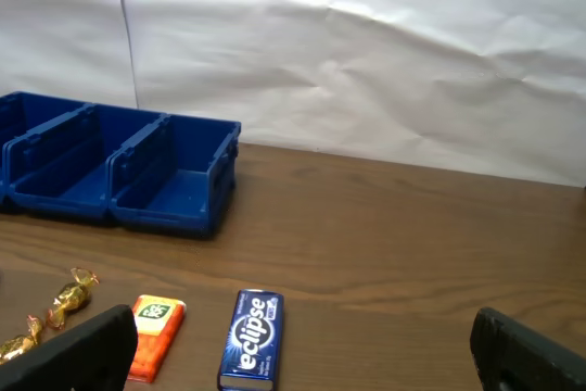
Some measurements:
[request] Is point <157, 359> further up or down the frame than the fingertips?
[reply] In the frame, point <157, 359> appears further down.
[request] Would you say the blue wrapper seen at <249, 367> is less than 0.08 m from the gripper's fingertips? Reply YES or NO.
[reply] NO.
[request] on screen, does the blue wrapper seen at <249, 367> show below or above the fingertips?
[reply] In the photo, the blue wrapper seen at <249, 367> is below the fingertips.
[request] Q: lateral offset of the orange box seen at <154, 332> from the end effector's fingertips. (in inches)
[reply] 1.6 in to the left, approximately.
